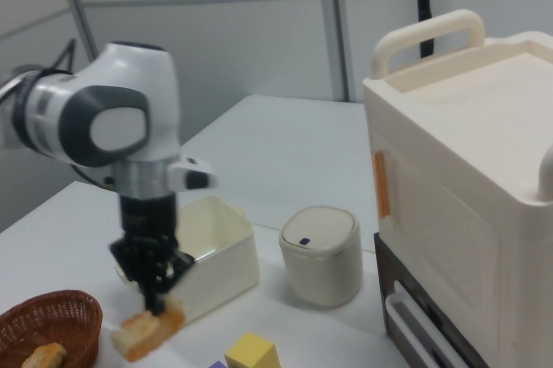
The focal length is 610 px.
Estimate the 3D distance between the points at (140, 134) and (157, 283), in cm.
22.3
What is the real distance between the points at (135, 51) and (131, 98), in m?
0.06
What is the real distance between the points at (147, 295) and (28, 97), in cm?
30.8
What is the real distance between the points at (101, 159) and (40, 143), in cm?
7.2
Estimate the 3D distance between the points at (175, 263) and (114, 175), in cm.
13.9
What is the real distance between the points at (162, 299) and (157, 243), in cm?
9.0
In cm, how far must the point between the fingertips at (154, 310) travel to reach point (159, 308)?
1.9
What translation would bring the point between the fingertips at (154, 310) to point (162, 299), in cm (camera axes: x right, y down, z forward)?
1.3, -1.8, -1.7
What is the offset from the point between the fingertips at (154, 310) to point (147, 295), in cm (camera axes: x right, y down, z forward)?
-0.8, -2.3, -1.7
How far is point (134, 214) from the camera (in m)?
0.76
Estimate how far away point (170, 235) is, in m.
0.79
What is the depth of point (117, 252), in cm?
83.7
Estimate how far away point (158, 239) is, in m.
0.79
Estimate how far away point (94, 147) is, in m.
0.65
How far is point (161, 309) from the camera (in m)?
0.84
